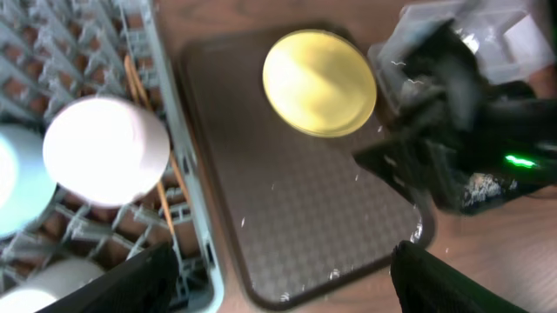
Which way the white bowl @ (107, 142) moves to reach the yellow plate @ (319, 87), left or right in the image: right.
Vertical direction in the photo, the yellow plate @ (319, 87) to the white bowl @ (107, 142): down.
Pushing the yellow plate @ (319, 87) to the white bowl @ (107, 142) moves it, in depth from the camera, closer
